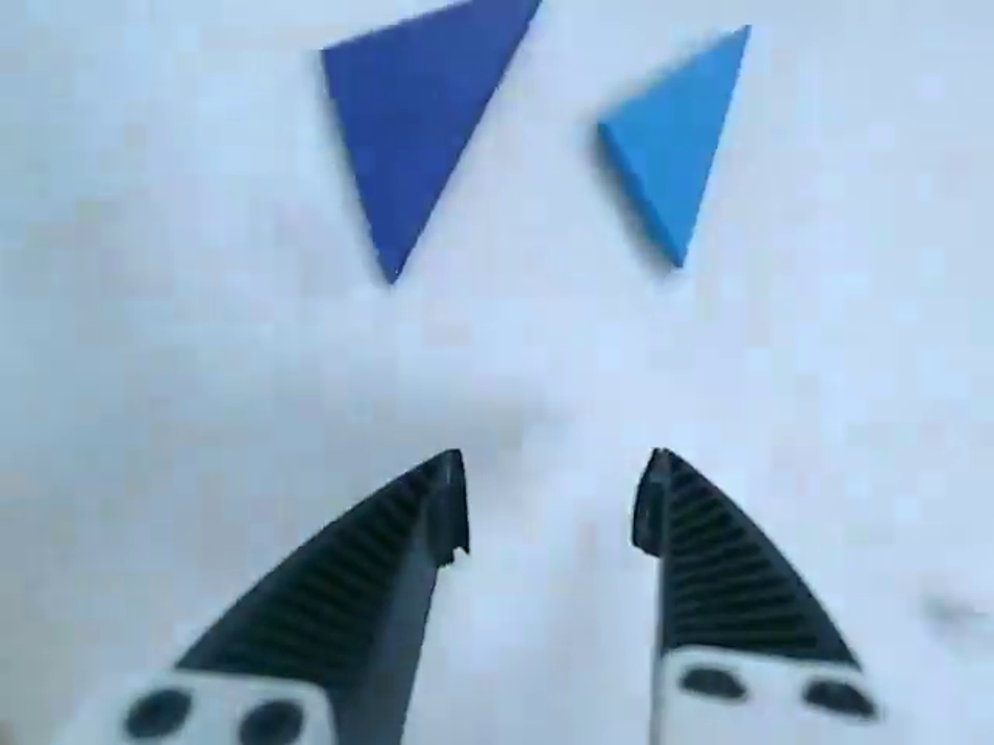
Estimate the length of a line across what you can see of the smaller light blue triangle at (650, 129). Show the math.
True size ≈ 2.4 cm
Opposite edges: (603, 115), (716, 148)
Size in the image = √((716 − 603)² + (148 − 115)²) = 118 px
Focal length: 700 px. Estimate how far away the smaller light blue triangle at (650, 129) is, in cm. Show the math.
Depth = focal length × true size ÷ size in the image = 700 × 2.4 ÷ 118 = 14.2 cm
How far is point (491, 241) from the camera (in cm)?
15.4
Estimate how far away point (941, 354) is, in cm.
15.3
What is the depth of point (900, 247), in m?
0.150
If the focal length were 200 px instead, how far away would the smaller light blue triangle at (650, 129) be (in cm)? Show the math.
Depth = focal length × true size ÷ size in the image = 200 × 2.4 ÷ 118 = 4.1 cm
